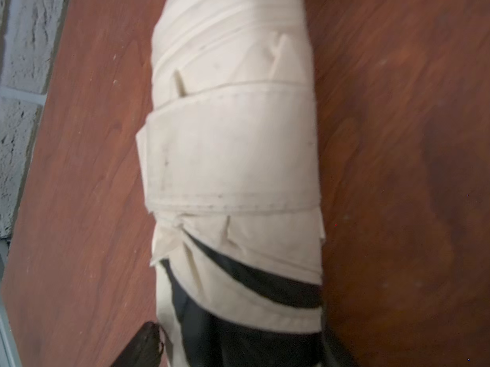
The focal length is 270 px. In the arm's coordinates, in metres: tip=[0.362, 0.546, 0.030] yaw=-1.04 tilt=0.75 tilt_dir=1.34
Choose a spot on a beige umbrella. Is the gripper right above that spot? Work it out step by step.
Beige umbrella: at (229, 150)
Going straight down, the gripper lands at: (241, 340)
Gap right in the picture ≈ 0.013 m (as if seen from straight overhead; perspective puts the point's pixel left of the landing spot)
Gap up in the picture ≈ 0.060 m
Picture right, in the arm's axes = (cos(yaw), sin(yaw)) = (cos(-1.04), sin(-1.04)) = (0.506, -0.862)
Picture up, in the arm's axes = (-sin(yaw), cos(yaw)) = (0.862, 0.506)
Move = gap right · picture right + gap up · picture up = 0.013 · (0.506, -0.862) + 0.060 · (0.862, 0.506) = (0.058, 0.019) m
Goal = tip + move = (0.362, 0.546) + (0.058, 0.019) = (0.420, 0.565) m
Length of the move = √(0.058² + 0.019²) = 0.061 m
Lined up (within 0.02 m)? 0.061 ≥ 0.02, so no
